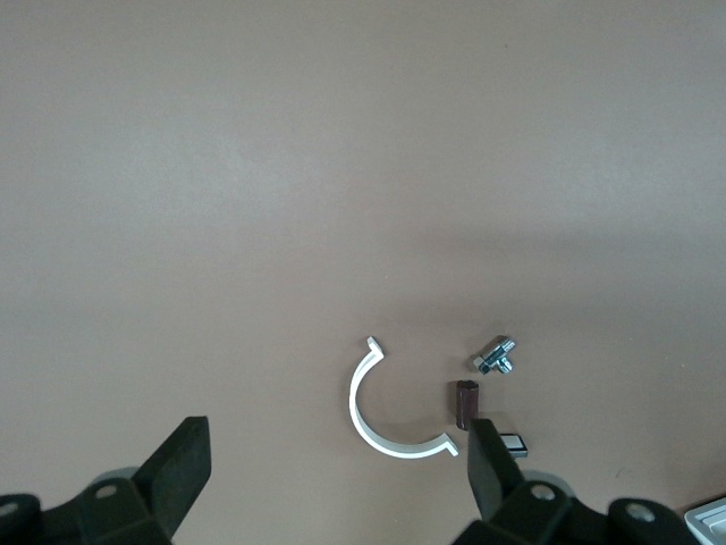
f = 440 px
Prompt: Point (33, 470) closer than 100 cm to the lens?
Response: Yes.

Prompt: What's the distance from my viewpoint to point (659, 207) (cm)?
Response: Looks like 56.9 cm.

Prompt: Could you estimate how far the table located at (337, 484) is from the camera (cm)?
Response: Maybe 62.7 cm.

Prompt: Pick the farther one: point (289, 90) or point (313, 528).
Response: It's point (313, 528).

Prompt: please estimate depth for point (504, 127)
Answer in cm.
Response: Looks like 55.2 cm.

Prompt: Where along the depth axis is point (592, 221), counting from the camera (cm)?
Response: Roughly 57.1 cm from the viewpoint.

